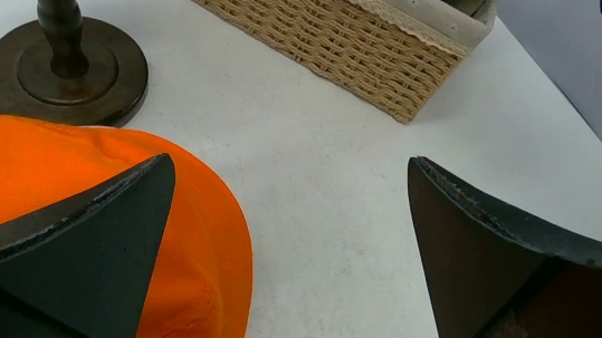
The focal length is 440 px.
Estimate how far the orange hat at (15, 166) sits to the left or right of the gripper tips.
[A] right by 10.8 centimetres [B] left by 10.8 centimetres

B

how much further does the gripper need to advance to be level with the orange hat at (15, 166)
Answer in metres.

0.007 metres.

